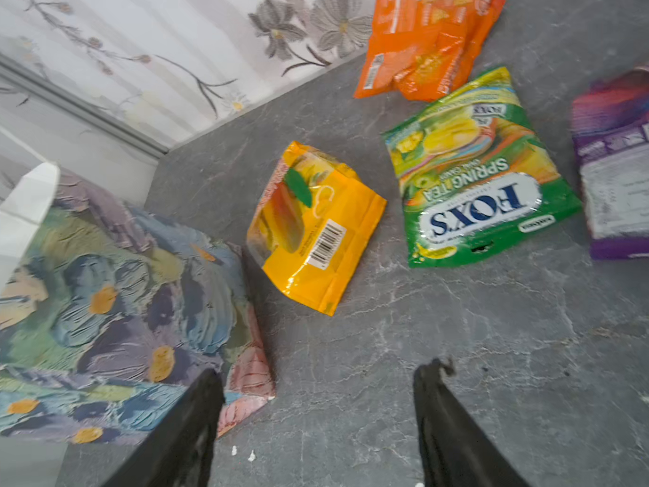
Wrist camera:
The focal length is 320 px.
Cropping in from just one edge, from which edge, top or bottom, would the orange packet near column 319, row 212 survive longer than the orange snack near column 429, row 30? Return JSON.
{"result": "top"}
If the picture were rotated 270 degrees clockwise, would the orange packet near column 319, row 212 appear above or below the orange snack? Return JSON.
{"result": "below"}
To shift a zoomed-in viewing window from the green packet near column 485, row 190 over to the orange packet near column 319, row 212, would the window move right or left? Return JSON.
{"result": "left"}
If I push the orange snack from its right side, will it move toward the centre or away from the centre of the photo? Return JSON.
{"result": "toward the centre"}
